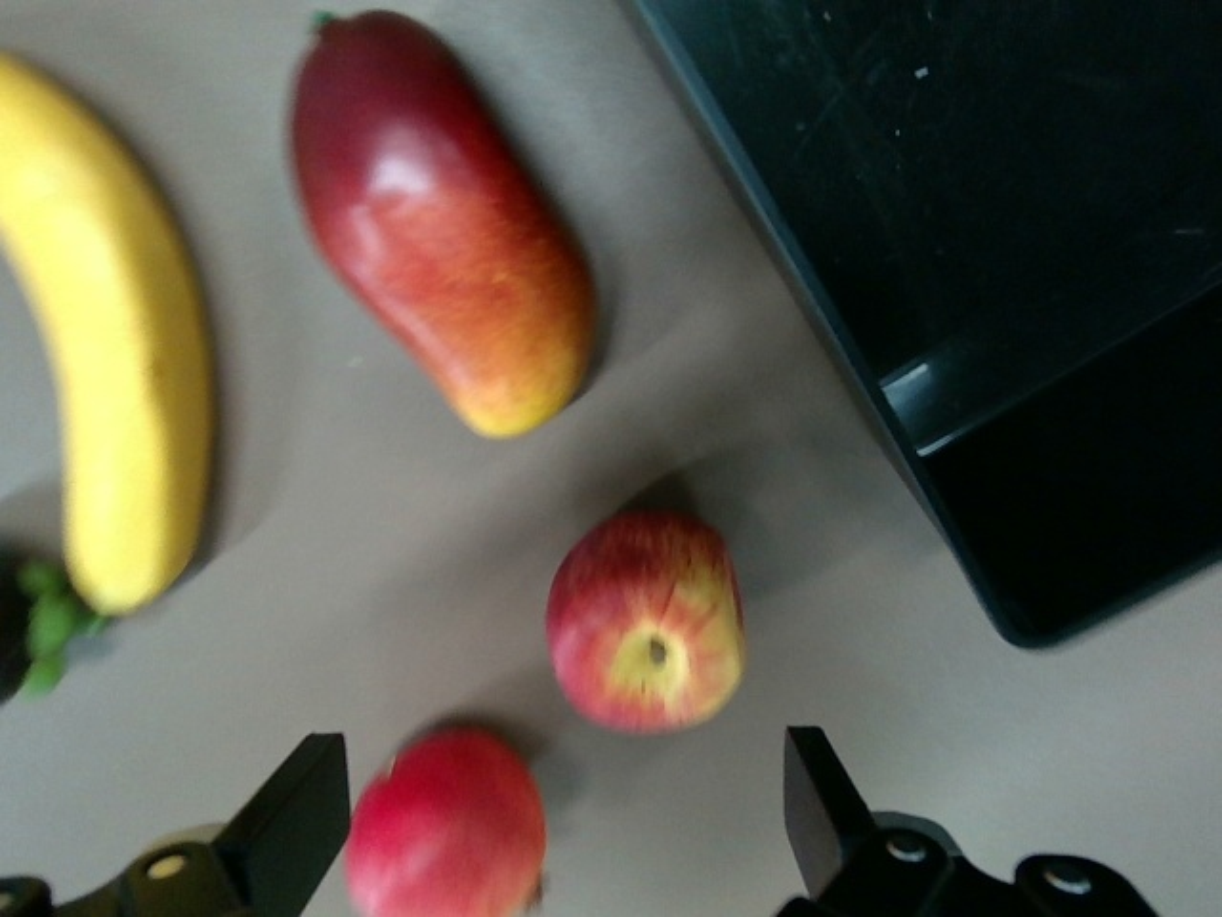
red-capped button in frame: 0
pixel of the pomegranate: x=445, y=849
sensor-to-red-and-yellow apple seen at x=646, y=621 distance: 23 cm
